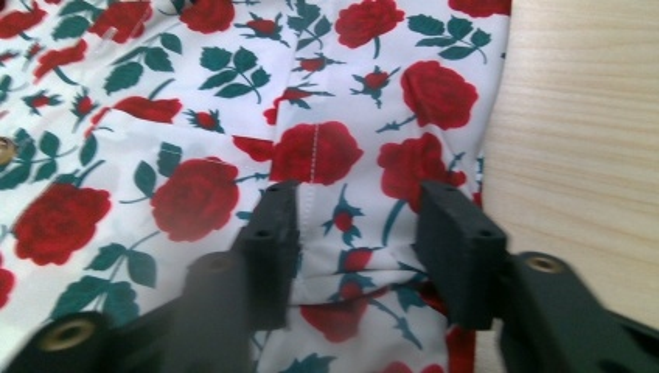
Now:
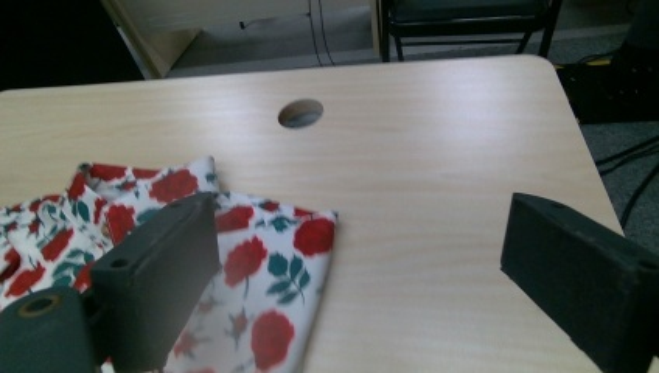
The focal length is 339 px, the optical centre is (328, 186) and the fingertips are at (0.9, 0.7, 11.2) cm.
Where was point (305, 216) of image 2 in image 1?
out of view
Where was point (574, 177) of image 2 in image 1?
out of view
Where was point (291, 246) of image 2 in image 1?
[446, 7]
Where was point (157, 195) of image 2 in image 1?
out of view
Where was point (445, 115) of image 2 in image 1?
out of view
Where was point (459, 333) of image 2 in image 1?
out of view
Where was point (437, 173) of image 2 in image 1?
out of view
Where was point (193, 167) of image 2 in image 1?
out of view
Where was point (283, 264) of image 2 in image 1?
[435, 25]
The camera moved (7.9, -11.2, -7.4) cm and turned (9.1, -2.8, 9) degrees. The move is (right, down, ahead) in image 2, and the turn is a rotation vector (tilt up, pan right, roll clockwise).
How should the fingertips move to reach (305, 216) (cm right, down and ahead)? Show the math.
In image 1: out of view, so can't triangulate
Depth ≈ 25.8 cm
Right of the camera = (x − centre x) × depth / focal length = (305 − 328) × 25.8 / 339 = -1.8 cm
Down from the camera = (y − centre y) × depth / focal length = (216 − 186) × 25.8 / 339 = 2.3 cm
Offset = (right, down, depth) − fingertips = (-1.8, 2.3, 25.8) − (0.9, 0.7, 11.2) = (-2.7, 1.6, 14.6) cm
Between the fingers? no
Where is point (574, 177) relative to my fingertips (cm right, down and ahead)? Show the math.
In image 1: out of view, so can't triangulate
Depth ≈ 24.5 cm
Right of the camera = (x − centre x) × depth / focal length = (574 − 328) × 24.5 / 339 = 17.8 cm
Down from the camera = (y − centre y) × depth / focal length = (177 − 186) × 24.5 / 339 = -0.7 cm
Offset = (right, down, depth) − fingertips = (17.8, -0.7, 24.5) − (0.9, 0.7, 11.2) = (16.9, -1.4, 13.3) cm
Between the fingers? no
